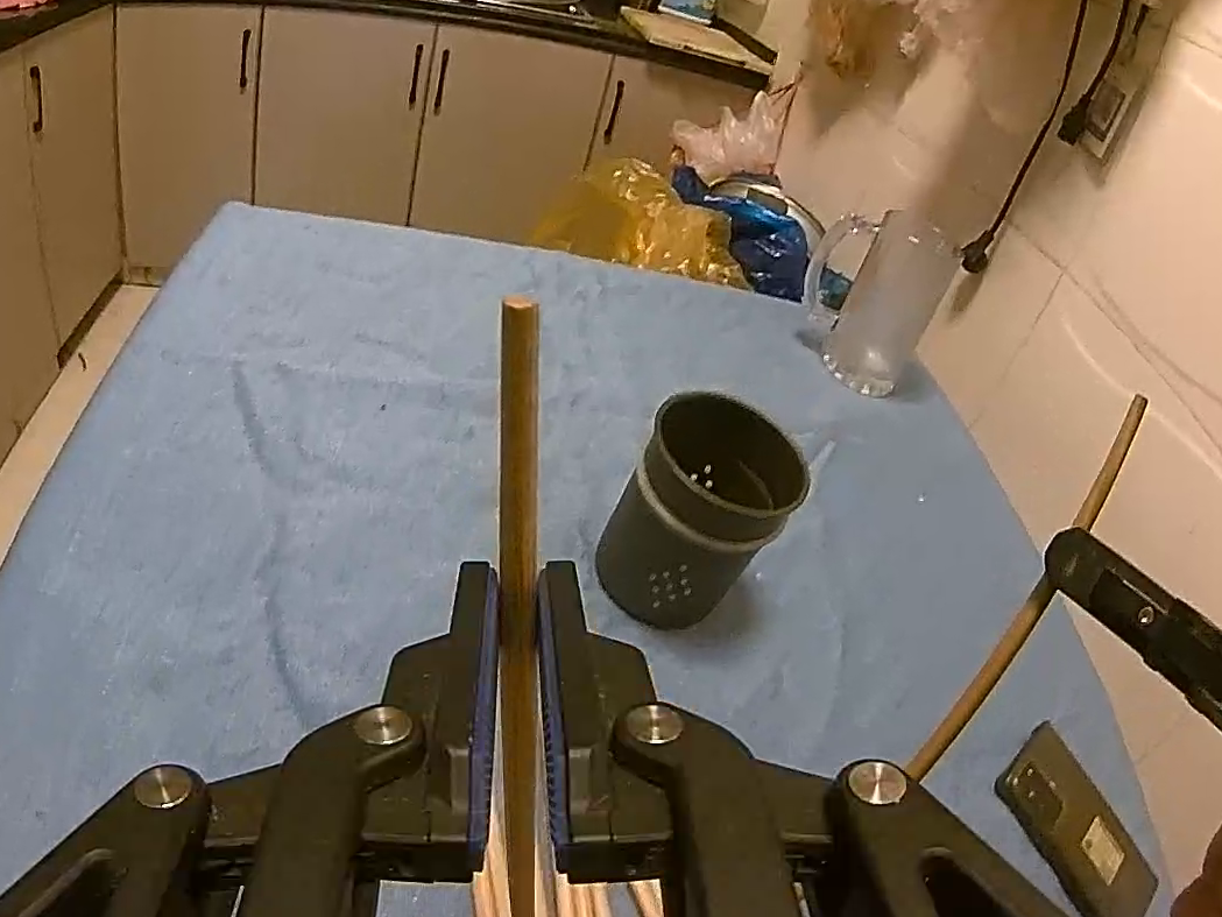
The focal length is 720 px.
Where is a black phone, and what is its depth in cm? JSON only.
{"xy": [1058, 817], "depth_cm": 27.0}
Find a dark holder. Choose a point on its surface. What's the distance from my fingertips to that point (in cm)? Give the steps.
Where the fingertips would meet: at (516, 583), depth ≈ 13.1 cm
Dark holder: at (650, 570), depth ≈ 34.1 cm
Forward = object depth - fingertip depth = 34.1 - 13.1 = 21.0 cm
Right of the fingertips ≈ 6.5 cm
Down from the fingertips ≈ 5.0 cm
Total distance = sqrt(forward^2 + right^2 + down^2) = sqrt(21.0^2 + 6.5^2 + 5.0^2) = 22.5 cm
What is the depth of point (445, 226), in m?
1.601
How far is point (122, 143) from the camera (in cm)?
140.7
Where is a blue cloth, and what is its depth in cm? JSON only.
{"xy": [262, 507], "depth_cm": 36.2}
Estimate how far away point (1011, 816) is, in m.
0.284
